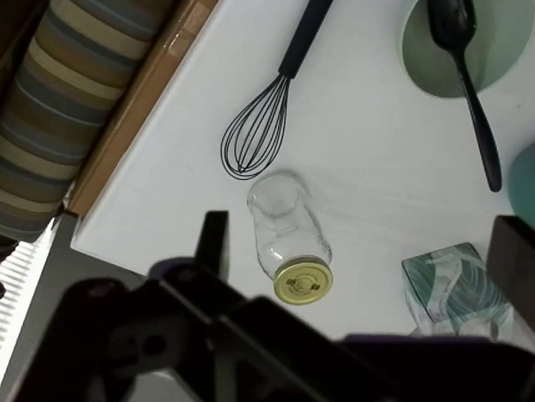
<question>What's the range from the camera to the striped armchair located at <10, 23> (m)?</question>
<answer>0.64 meters</answer>
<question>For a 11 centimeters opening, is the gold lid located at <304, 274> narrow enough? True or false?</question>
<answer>true</answer>
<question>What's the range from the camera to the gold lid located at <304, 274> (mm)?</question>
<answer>522 millimeters</answer>
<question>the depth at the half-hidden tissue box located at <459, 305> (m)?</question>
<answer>0.71 meters</answer>
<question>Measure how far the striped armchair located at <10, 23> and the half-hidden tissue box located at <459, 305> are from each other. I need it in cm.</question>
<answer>74 centimeters</answer>
